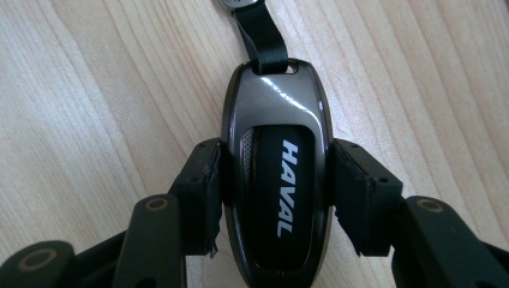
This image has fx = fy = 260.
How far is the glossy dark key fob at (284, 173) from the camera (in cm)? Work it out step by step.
True size: about 3.2 cm
Opposite edges: (223, 173), (324, 173)
Size in pixels = 324 - 223 = 101 px
Distance from the camera = focal length * true size / size in pixels = 260 * 3.2 / 101 = 8.2 cm
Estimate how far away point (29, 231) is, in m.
0.111
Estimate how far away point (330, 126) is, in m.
0.082
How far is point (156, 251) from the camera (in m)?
0.052
